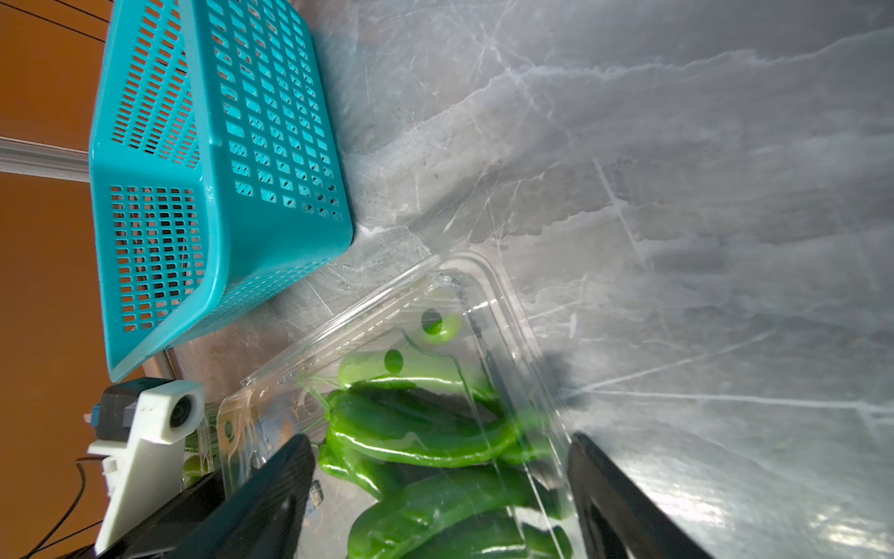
[request] how to center the jaws on the teal basket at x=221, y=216? left or right, up or down, how much
[reply] left: 100 millimetres; up: 46 millimetres
[request] How far must I push the gripper forward so the fingertips line up with the glossy slender green pepper at x=392, y=435?
[reply] around 47 millimetres
[request] hand lined up w/ the glossy slender green pepper at x=392, y=435 to within 40 millimetres? Write 1 for yes and 0 for no.
[reply] 0
